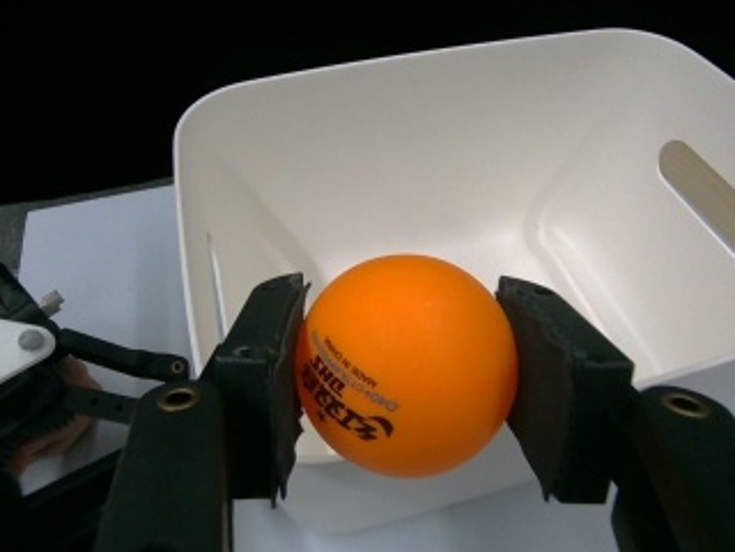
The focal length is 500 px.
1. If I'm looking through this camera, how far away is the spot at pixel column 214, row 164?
9.5 inches
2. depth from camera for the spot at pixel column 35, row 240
14.0 inches
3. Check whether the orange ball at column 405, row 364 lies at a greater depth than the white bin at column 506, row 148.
no
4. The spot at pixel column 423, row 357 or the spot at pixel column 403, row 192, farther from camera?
the spot at pixel column 403, row 192
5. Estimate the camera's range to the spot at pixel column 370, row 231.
13.1 inches
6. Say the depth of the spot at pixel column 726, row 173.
10.0 inches
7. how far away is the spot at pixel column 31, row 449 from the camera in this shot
8.5 inches
